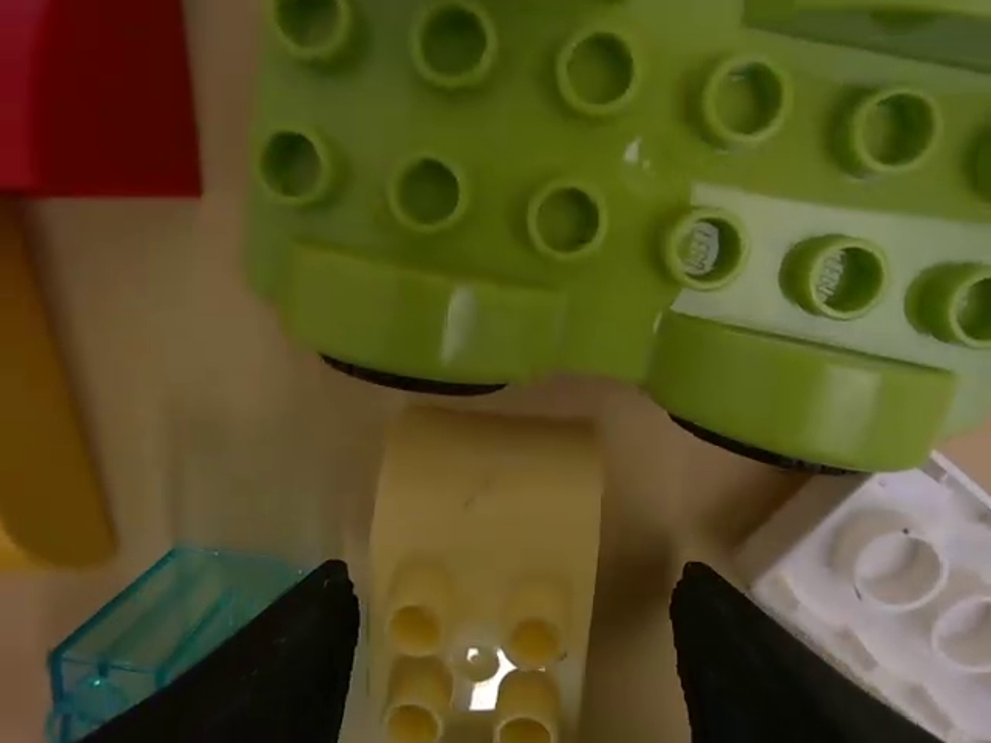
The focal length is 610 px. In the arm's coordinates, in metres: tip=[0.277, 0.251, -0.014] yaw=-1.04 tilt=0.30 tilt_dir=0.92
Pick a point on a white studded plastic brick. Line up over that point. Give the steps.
White studded plastic brick: pixel (891, 575)
Spot straight below the gripper: (511, 596)
Error right in the image ≈ 0.057 m
Error up in the image ≈ 0.005 m
Image right, in the arm's axes = (cos(yaw), sin(yaw)) = (cos(-1.04), sin(-1.04)) = (0.506, -0.862)
Image up, in the arm's axes = (-sin(yaw), cos(yaw)) = (0.862, 0.506)
Move = error right × image right + error up × image up = 0.057 × (0.506, -0.862) + 0.005 × (0.862, 0.506) = (0.033, -0.047) m
New position = tip + move = (0.277, 0.251) + (0.033, -0.047) = (0.310, 0.204) m
Length of the move = √(0.033² + (-0.047)²) = 0.057 m
Lined up already (within 0.02 m)? 0.057 ≥ 0.02, so no
